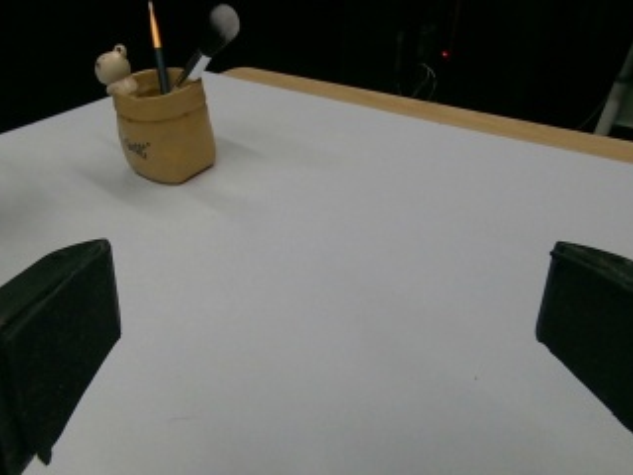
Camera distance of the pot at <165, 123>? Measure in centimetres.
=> 32.7
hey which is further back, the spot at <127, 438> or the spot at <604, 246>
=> spot at <604, 246>
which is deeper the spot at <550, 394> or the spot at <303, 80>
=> spot at <303, 80>
